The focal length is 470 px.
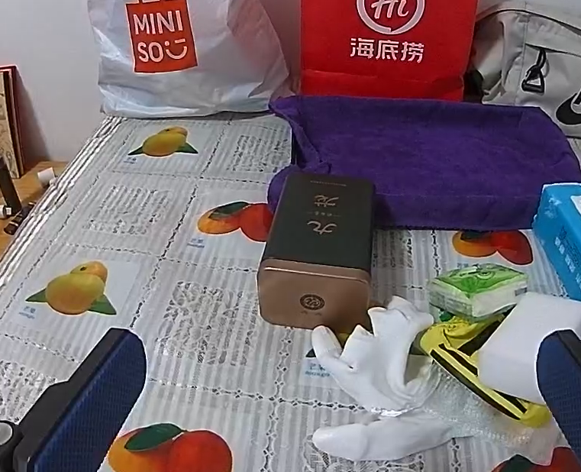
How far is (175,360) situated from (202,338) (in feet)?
0.09

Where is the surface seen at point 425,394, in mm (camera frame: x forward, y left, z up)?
(290, -87, -106)

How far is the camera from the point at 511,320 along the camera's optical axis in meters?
0.28

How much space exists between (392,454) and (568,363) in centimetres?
21.9

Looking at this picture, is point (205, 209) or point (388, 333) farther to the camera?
point (205, 209)

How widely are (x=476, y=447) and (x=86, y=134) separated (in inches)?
32.25

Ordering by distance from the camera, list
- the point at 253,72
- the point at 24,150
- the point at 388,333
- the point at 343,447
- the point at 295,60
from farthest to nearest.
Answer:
the point at 24,150, the point at 295,60, the point at 253,72, the point at 388,333, the point at 343,447

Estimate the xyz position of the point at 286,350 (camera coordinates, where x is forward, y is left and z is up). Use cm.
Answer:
(34.5, 0.4, -8.6)

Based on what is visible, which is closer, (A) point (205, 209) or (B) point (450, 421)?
(B) point (450, 421)

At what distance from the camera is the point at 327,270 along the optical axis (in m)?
0.32

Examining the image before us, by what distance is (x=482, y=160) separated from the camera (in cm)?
53.1

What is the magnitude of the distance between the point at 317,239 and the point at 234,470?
17.5 cm

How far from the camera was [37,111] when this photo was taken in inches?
31.46

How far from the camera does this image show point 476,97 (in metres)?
0.66

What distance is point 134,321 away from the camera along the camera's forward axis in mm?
362

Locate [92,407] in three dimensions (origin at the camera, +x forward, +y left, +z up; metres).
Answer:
(0.086, 0.041, -0.036)

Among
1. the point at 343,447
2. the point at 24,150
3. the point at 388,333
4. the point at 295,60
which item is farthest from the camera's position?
the point at 24,150

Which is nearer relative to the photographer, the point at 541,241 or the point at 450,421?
the point at 450,421

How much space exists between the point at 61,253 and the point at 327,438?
0.30 m

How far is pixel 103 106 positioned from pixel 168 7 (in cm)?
21.1

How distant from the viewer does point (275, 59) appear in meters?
0.59

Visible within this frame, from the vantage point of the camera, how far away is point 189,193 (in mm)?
486

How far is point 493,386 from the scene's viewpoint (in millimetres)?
264
